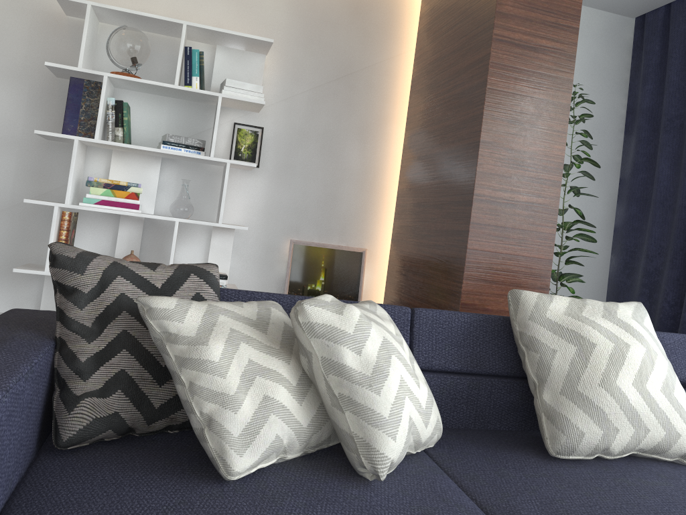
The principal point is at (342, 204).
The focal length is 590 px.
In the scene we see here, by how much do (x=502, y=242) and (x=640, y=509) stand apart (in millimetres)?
1656

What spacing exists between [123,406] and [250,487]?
1.04 feet

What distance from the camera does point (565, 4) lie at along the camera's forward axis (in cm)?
287

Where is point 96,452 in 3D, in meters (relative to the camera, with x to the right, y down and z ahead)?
(-0.48, 0.48, 1.14)

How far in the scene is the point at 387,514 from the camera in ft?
3.40

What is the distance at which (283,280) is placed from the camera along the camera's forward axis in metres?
3.68

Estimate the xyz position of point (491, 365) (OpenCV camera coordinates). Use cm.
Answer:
(42, 45, 166)

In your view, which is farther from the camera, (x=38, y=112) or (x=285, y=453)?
(x=38, y=112)

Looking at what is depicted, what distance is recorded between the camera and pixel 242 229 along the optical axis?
3.31 meters

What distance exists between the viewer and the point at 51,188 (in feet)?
11.0

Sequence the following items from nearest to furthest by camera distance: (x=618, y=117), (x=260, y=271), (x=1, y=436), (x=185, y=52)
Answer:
(x=1, y=436) < (x=185, y=52) < (x=260, y=271) < (x=618, y=117)

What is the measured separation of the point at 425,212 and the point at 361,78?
1.08 m

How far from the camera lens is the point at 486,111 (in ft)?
9.04

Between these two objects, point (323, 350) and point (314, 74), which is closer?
point (323, 350)

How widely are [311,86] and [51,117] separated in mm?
1526

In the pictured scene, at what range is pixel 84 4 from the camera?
10.2 feet

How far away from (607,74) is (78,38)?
3453mm

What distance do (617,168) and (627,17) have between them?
107 centimetres

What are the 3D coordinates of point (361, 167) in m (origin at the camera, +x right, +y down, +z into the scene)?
(0.12, -0.24, 3.81)

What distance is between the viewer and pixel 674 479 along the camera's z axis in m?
1.37

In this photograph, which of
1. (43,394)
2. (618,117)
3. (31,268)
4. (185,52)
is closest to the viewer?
(43,394)

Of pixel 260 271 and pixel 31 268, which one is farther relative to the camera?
pixel 260 271

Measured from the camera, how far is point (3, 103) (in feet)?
10.8
